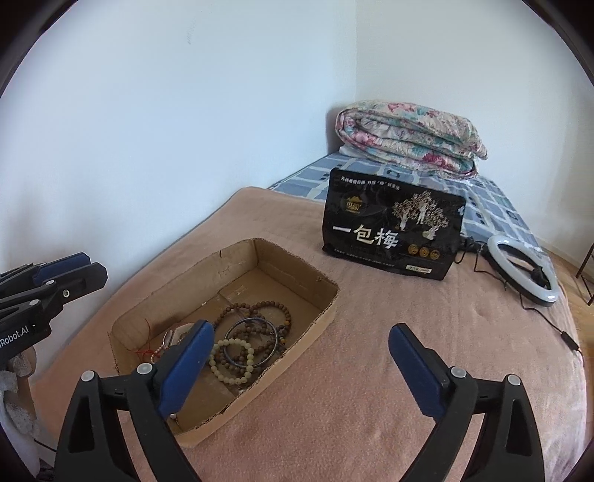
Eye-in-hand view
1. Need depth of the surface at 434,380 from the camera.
63 millimeters
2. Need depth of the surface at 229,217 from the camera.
516 millimeters
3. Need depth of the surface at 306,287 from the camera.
312 millimeters
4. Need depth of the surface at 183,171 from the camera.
423 millimeters
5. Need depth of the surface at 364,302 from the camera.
326 millimeters
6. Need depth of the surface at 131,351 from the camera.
229 millimeters
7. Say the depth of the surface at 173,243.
457 millimeters
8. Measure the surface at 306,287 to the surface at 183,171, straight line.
358 millimeters
